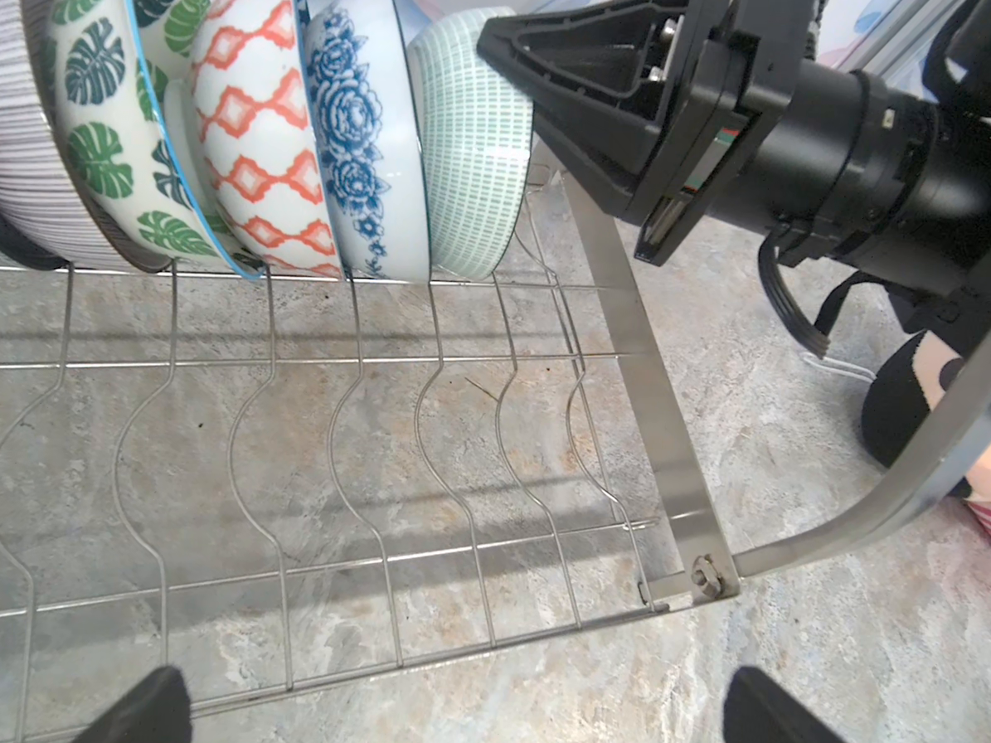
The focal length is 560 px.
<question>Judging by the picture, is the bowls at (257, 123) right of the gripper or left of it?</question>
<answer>left</answer>
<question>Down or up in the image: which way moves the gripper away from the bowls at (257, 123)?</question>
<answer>down</answer>
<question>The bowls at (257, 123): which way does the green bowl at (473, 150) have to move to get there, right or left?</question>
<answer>left</answer>
